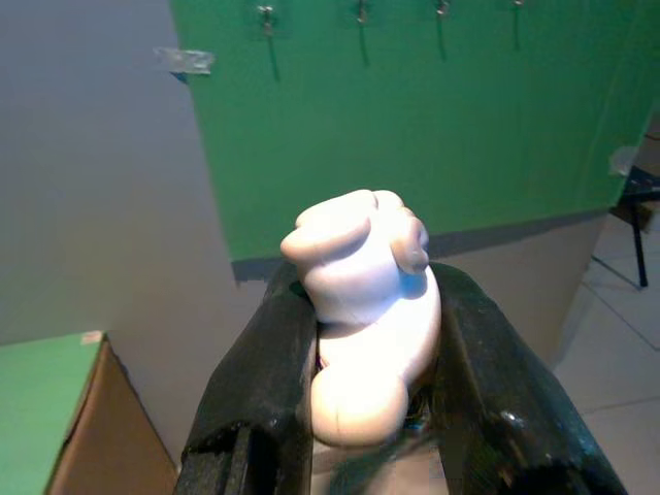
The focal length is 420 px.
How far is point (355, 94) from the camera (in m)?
0.426
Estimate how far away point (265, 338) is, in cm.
6.7
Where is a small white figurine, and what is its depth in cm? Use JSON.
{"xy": [356, 246], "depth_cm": 7.1}
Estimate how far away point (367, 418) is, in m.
0.064
